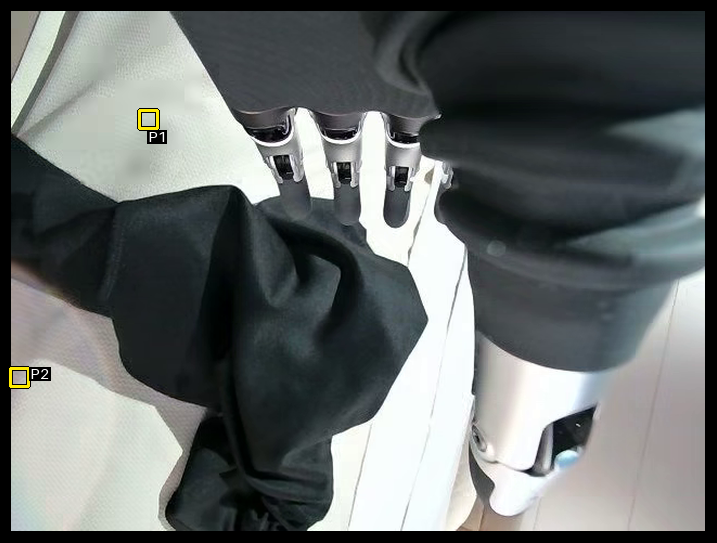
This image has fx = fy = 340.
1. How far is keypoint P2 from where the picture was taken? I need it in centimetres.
24.6cm
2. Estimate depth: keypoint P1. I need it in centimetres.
27.2cm
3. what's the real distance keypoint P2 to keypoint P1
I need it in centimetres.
21.7cm
